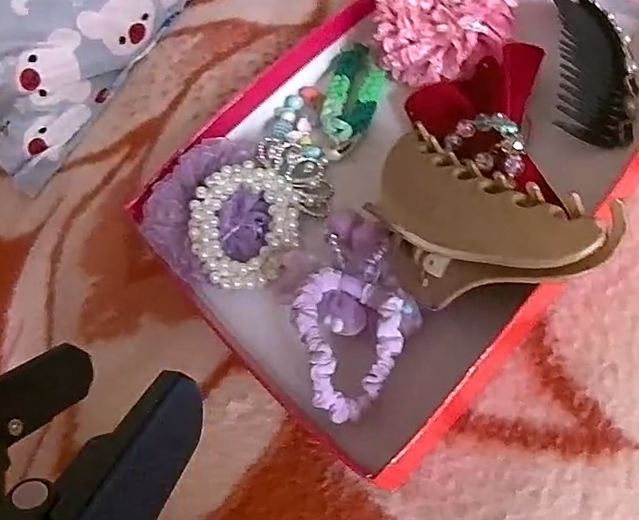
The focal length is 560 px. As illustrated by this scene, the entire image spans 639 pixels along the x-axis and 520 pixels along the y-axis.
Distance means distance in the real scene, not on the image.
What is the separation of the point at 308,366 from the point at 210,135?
156mm

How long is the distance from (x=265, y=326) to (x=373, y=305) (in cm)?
5.6

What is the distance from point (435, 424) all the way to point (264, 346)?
0.090 metres

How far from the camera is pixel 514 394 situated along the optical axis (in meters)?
0.195

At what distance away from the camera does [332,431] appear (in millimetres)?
206

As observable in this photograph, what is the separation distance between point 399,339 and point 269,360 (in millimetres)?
62

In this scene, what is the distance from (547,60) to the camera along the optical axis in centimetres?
27.6

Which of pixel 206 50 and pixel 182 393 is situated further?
pixel 206 50

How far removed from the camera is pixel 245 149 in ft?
0.947

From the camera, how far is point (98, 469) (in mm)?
83

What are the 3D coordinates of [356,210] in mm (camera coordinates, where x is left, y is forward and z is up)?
(-18, 267, 24)

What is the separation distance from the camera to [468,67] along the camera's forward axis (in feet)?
0.915

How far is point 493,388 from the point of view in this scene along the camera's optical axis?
0.200 metres

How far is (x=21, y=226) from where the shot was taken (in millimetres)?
402

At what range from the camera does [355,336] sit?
221mm

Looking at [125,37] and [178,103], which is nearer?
[178,103]

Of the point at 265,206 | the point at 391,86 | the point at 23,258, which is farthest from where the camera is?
the point at 23,258

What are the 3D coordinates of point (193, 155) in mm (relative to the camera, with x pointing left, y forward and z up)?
(69, 291, 54)

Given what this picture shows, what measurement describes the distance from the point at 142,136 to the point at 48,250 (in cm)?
10.9

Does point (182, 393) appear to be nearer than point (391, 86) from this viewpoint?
Yes

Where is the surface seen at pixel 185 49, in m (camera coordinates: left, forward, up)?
(0.118, 0.436, 0.172)

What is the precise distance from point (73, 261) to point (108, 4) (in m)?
0.222

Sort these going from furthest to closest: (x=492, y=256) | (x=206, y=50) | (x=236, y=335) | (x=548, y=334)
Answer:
(x=206, y=50)
(x=236, y=335)
(x=548, y=334)
(x=492, y=256)
